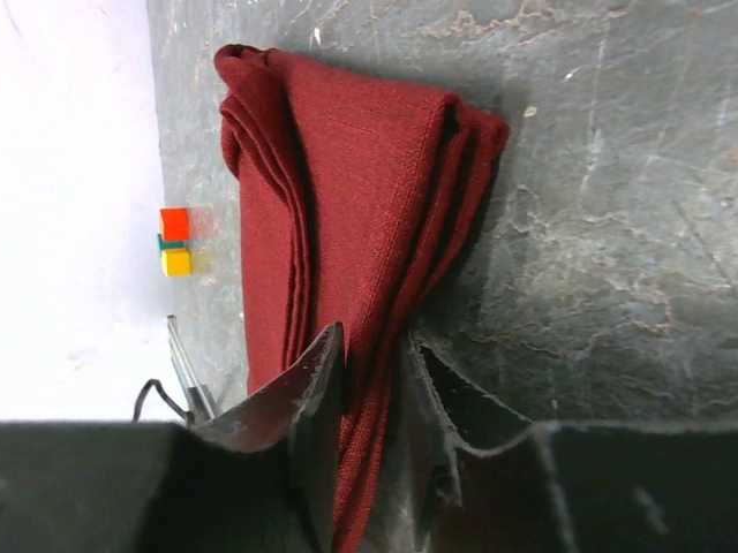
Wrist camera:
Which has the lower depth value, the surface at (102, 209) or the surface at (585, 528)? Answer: the surface at (585, 528)
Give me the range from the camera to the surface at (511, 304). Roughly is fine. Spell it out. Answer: one hundred twenty-three millimetres
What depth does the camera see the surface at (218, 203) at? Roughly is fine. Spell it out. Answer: three hundred eighty-nine millimetres
